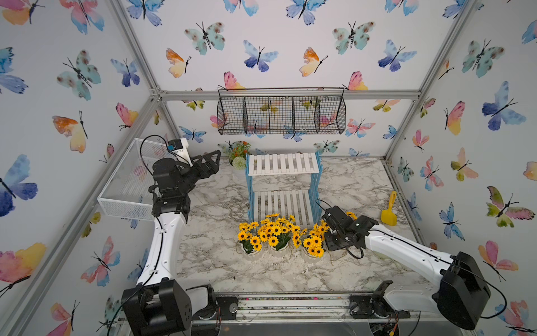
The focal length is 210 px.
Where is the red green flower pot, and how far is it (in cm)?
(237, 160), 99.3 cm
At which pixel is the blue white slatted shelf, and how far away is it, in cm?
(288, 185), 111.4 cm
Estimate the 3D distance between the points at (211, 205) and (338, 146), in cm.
77.0
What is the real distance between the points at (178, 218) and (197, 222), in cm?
48.3
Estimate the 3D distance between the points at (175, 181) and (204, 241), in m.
0.440
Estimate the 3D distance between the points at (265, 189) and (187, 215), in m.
0.547
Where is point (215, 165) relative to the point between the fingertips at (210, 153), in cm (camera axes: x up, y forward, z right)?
-4.5, -5.5, 3.5
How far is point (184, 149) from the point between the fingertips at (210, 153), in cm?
11.1
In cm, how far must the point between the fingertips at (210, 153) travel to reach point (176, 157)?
13.4
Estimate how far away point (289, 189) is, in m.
1.100
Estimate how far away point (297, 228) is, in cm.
79.4
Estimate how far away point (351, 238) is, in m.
0.584
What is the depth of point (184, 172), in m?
0.637
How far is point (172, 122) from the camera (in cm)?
106.0
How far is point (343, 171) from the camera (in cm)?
117.6
